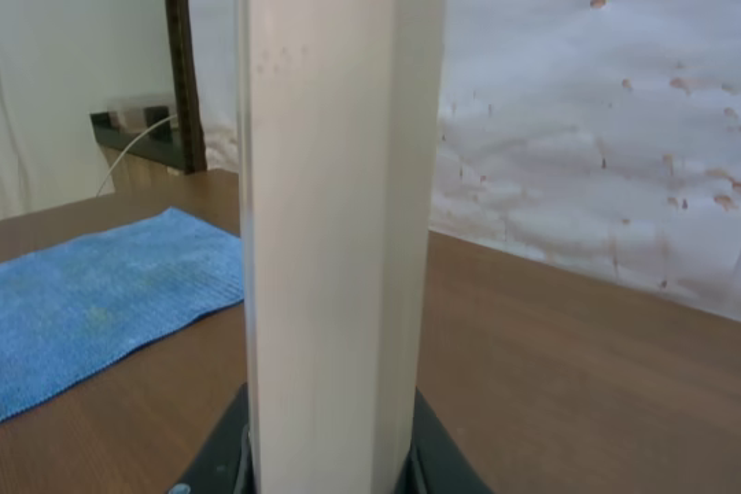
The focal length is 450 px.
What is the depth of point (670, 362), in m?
0.32
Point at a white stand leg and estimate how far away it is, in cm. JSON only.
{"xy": [340, 66], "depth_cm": 5.0}
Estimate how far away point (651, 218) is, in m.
0.39
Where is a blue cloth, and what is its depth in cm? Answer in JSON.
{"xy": [39, 317], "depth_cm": 42.1}
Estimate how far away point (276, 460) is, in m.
0.07
